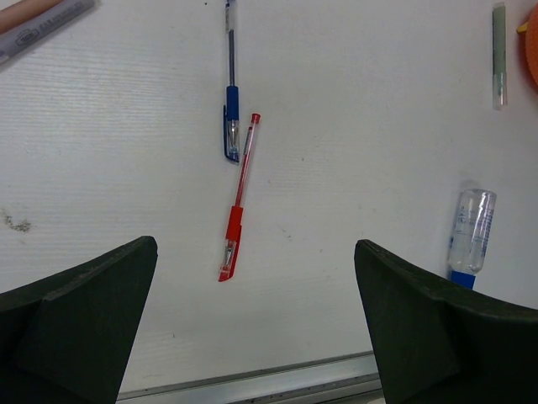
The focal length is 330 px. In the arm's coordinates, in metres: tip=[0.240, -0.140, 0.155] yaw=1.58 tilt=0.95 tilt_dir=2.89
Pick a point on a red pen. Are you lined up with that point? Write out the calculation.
Red pen: at (234, 222)
Going straight down, the gripper lands at: (205, 230)
Offset right in the picture ≈ 0.023 m
Offset up in the picture ≈ 0.008 m
Picture right, in the arm's axes = (cos(yaw), sin(yaw)) = (cos(1.58), sin(1.58)) = (-0.009, 1.000)
Picture up, in the arm's axes = (-sin(yaw), cos(yaw)) = (-1.000, -0.009)
Move = offset right × picture right + offset up × picture up = 0.023 × (-0.009, 1.000) + 0.008 × (-1.000, -0.009) = (-0.008, 0.023) m
Goal = tip + move = (0.240, -0.140) + (-0.008, 0.023) = (0.232, -0.117) m
Length of the move = √((-0.008)² + 0.023²) = 0.024 m
Lined up (within 0.02 m)? 0.024 ≥ 0.02, so no
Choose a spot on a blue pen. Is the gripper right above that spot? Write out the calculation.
Blue pen: at (230, 122)
Going straight down, the gripper lands at: (205, 230)
Offset right in the picture ≈ 0.019 m
Offset up in the picture ≈ 0.093 m
Picture right, in the arm's axes = (cos(yaw), sin(yaw)) = (cos(1.58), sin(1.58)) = (-0.009, 1.000)
Picture up, in the arm's axes = (-sin(yaw), cos(yaw)) = (-1.000, -0.009)
Move = offset right × picture right + offset up × picture up = 0.019 × (-0.009, 1.000) + 0.093 × (-1.000, -0.009) = (-0.093, 0.018) m
Goal = tip + move = (0.240, -0.140) + (-0.093, 0.018) = (0.147, -0.122) m
Length of the move = √((-0.093)² + 0.018²) = 0.095 m
Lined up (within 0.02 m)? 0.095 ≥ 0.02, so no
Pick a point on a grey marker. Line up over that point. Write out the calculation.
Grey marker: at (25, 35)
Going straight down, the gripper lands at: (205, 230)
Offset right in the picture ≈ -0.132 m
Offset up in the picture ≈ 0.142 m
Picture right, in the arm's axes = (cos(yaw), sin(yaw)) = (cos(1.58), sin(1.58)) = (-0.009, 1.000)
Picture up, in the arm's axes = (-sin(yaw), cos(yaw)) = (-1.000, -0.009)
Move = offset right × picture right + offset up × picture up = -0.132 × (-0.009, 1.000) + 0.142 × (-1.000, -0.009) = (-0.141, -0.133) m
Goal = tip + move = (0.240, -0.140) + (-0.141, -0.133) = (0.099, -0.273) m
Length of the move = √((-0.141)² + (-0.133)²) = 0.194 m
Lined up before moving (within 0.02 m)? 0.194 ≥ 0.02, so no
